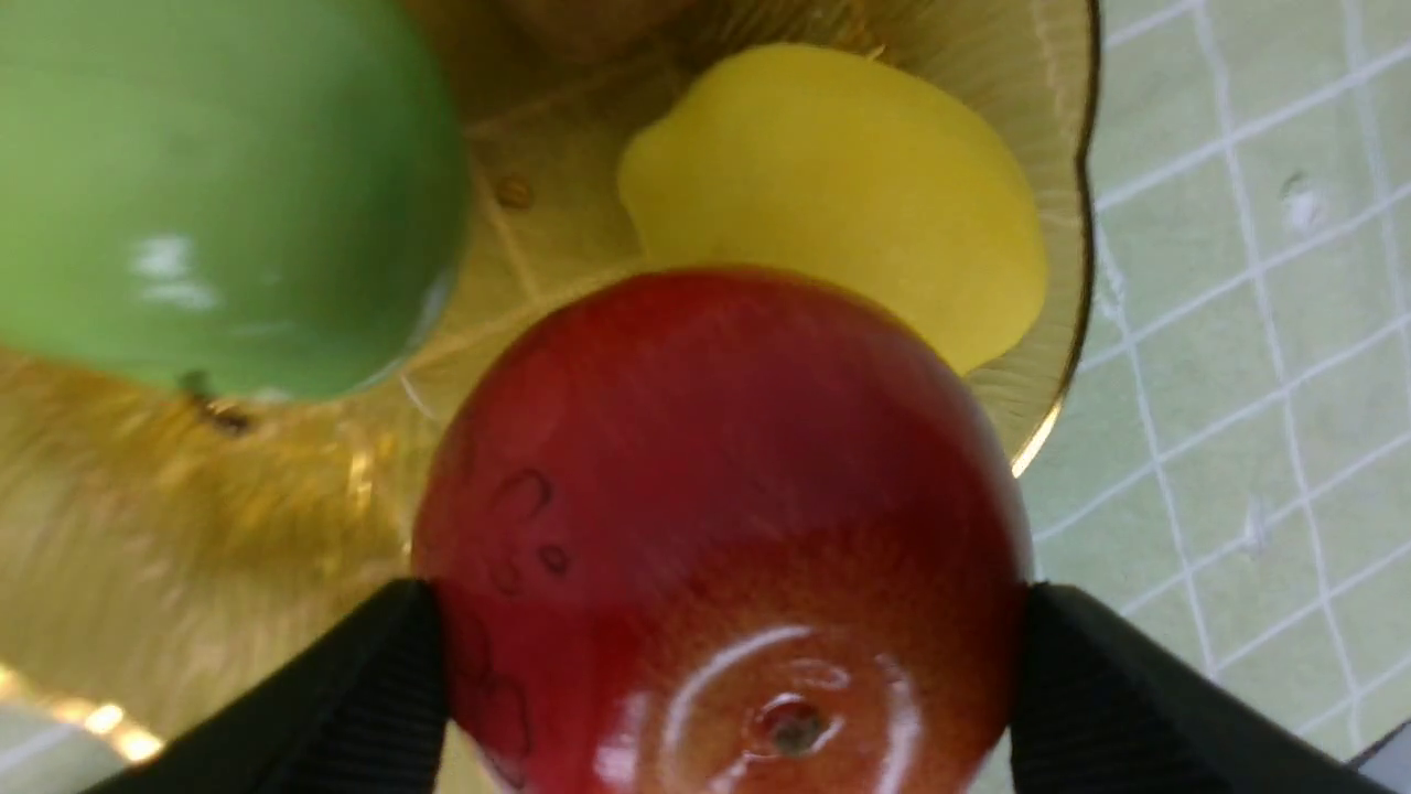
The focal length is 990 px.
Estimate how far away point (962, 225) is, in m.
0.181
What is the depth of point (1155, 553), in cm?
29.4
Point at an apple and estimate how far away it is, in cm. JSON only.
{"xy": [722, 553], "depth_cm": 9.5}
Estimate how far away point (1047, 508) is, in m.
0.278
